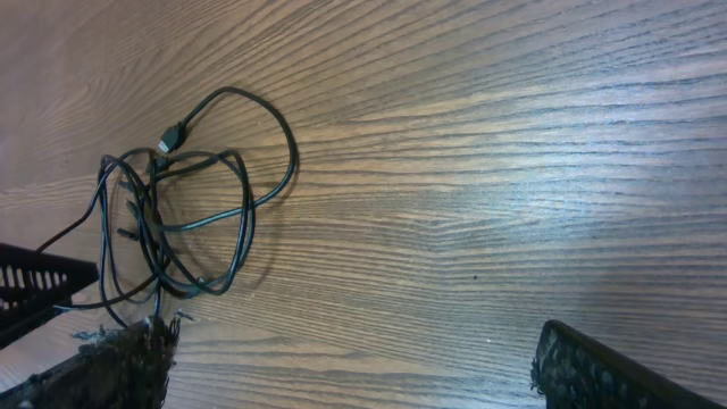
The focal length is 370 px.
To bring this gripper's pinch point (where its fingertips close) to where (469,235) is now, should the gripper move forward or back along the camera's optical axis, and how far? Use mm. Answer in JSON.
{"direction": "forward", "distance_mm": 122}

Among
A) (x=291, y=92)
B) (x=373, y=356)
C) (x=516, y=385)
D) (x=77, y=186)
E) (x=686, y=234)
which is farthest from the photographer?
(x=77, y=186)

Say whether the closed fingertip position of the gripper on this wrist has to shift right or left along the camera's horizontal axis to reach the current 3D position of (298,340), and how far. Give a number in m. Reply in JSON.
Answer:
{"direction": "left", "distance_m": 0.049}

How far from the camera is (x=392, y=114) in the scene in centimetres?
24.5

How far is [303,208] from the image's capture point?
287mm

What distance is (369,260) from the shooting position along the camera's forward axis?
25.5cm

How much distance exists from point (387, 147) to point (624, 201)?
0.443 ft

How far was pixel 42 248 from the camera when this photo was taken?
561 mm

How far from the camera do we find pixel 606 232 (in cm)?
18.0

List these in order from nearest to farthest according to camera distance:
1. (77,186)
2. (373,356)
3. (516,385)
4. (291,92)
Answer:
(516,385) < (373,356) < (291,92) < (77,186)

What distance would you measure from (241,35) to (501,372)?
0.330 meters

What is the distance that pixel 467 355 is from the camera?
0.714 ft

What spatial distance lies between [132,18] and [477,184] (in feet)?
1.494

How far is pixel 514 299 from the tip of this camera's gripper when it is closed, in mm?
140

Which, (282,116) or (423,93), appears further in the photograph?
(282,116)

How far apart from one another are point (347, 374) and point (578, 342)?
0.708ft

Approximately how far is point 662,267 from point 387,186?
150mm

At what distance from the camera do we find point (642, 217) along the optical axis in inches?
6.80

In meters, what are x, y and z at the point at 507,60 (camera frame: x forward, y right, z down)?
(0.206, 0.082, -0.079)

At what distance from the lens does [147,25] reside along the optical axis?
0.417 metres

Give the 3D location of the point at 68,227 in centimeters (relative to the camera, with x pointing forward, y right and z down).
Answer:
(52.3, -41.8, 3.6)

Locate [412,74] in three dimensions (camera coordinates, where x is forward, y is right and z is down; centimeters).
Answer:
(23.7, 3.4, -8.2)

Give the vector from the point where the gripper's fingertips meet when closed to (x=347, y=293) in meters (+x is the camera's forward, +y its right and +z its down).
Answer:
(0.170, -0.010, 0.031)

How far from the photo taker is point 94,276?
0.938 ft

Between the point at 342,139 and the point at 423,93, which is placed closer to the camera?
the point at 423,93

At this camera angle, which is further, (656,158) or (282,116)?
(282,116)

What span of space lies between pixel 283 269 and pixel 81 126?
42.1 cm
